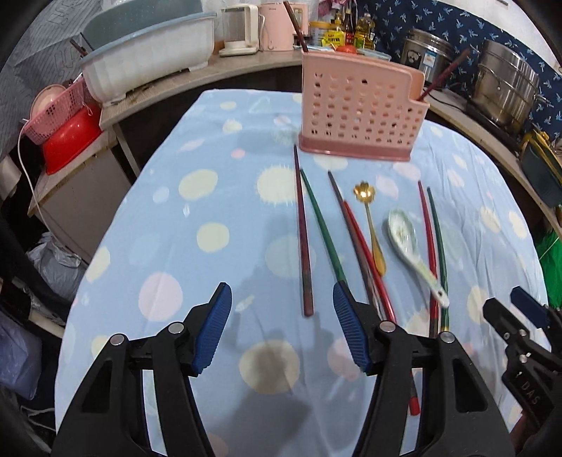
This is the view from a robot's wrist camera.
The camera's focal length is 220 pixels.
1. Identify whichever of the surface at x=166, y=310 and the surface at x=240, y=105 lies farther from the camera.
The surface at x=240, y=105 is the farther one.
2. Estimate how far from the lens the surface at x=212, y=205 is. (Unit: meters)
About 0.239 m.
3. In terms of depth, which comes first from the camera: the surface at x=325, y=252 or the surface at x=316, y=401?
The closer one is the surface at x=316, y=401.
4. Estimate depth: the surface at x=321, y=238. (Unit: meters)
Its depth is about 0.217 m.
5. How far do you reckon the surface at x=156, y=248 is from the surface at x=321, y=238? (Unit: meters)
Around 0.174 m.
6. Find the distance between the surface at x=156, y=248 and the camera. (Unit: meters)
Approximately 0.202 m.
